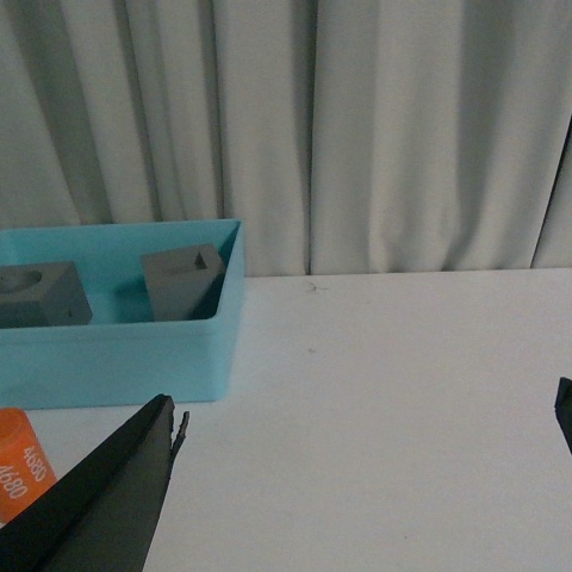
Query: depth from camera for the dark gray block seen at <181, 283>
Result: 51.7 cm
